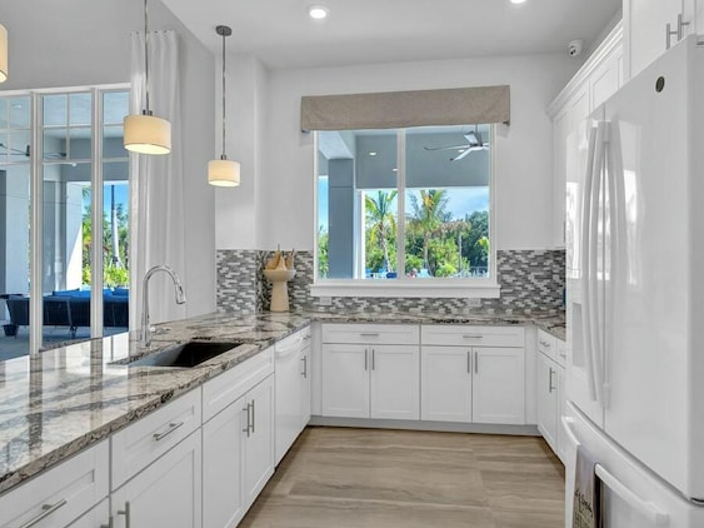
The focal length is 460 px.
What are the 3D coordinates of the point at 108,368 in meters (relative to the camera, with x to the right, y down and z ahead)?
(-0.93, 0.40, 1.81)

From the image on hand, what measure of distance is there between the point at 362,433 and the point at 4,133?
15.0ft

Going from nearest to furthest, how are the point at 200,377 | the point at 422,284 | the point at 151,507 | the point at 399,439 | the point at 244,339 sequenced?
the point at 151,507, the point at 200,377, the point at 244,339, the point at 399,439, the point at 422,284

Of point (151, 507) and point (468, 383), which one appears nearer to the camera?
point (151, 507)

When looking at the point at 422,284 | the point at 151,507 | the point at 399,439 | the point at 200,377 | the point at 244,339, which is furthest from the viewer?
the point at 422,284

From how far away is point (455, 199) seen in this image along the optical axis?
13.1 feet

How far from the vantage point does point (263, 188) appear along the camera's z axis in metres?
4.05

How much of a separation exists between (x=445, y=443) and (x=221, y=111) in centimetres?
313

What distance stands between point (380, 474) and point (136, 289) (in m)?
2.63

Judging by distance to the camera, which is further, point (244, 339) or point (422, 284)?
point (422, 284)

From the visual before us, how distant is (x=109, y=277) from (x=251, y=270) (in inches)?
63.6

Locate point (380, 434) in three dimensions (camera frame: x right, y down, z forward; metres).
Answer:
(0.22, 1.26, 3.47)

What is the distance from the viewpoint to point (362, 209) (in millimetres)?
4189

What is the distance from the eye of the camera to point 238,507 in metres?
2.18

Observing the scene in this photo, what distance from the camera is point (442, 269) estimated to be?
4.03m

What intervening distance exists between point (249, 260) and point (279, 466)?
1.64 m

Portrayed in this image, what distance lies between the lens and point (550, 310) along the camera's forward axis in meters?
3.75

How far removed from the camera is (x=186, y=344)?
2.53 m

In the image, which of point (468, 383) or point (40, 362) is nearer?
point (40, 362)

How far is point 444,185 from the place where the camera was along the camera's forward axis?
4.02 m

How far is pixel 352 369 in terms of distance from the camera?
11.7ft

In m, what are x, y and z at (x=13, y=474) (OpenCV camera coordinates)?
(-0.66, 0.41, 0.93)

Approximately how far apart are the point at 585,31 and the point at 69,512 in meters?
3.96
